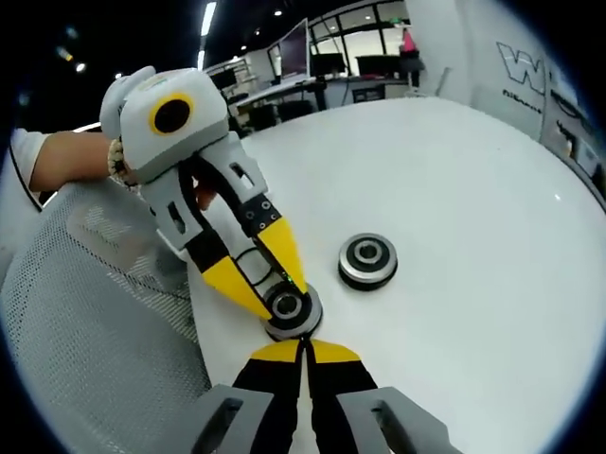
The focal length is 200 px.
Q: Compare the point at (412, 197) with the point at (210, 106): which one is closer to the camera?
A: The point at (210, 106)
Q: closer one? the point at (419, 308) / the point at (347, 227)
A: The point at (419, 308)
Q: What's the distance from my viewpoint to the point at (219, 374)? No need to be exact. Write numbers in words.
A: Eleven centimetres
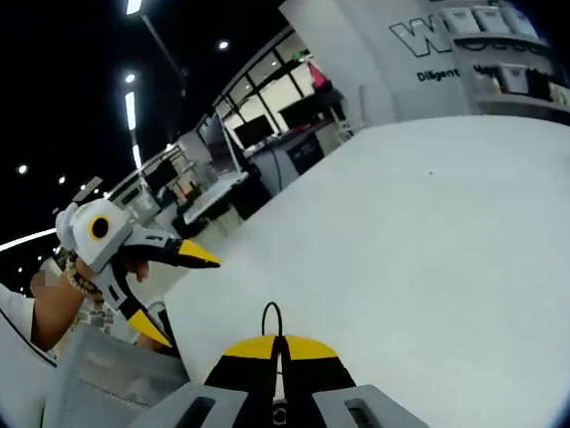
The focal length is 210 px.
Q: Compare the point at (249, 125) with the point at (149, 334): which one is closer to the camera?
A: The point at (149, 334)
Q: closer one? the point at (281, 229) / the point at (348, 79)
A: The point at (281, 229)
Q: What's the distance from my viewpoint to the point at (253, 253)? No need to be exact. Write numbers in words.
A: Forty-six centimetres
